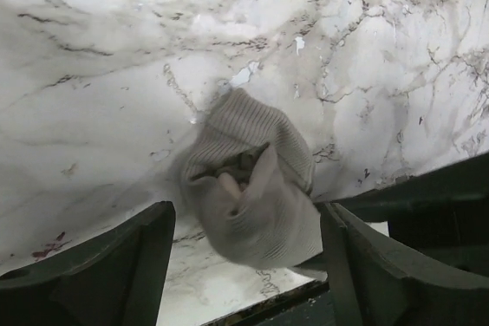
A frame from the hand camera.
Q1. my fingertips and the spot at pixel (251, 190): how far apart?
A1. 0.9 centimetres

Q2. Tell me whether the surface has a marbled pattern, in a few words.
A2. Yes, it's marbled.

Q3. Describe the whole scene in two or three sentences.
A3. A crumpled grey knitted item, which looks like a sock, is on or just above a white surface with dark marble-like veins. The dark jaws of a gripper reach in from the bottom of the view on either side of it. A dark object also extends in from the right.

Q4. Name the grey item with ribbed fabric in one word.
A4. Sock

